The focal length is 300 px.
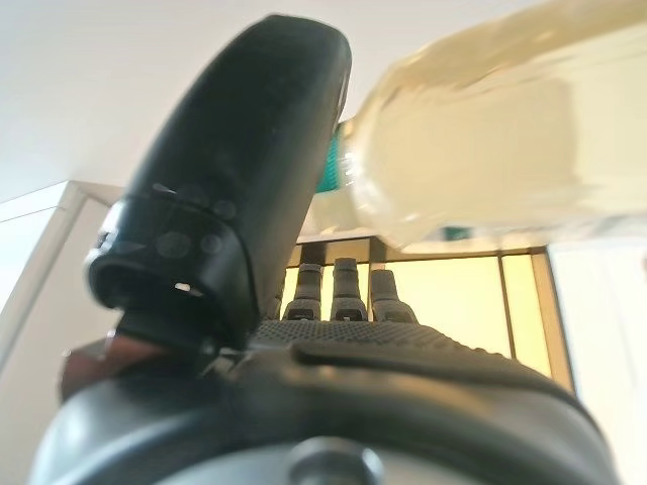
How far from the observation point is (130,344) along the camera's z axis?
0.053 metres

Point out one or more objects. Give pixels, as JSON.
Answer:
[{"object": "bottle", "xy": [496, 152]}]

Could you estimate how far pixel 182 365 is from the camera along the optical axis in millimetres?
53
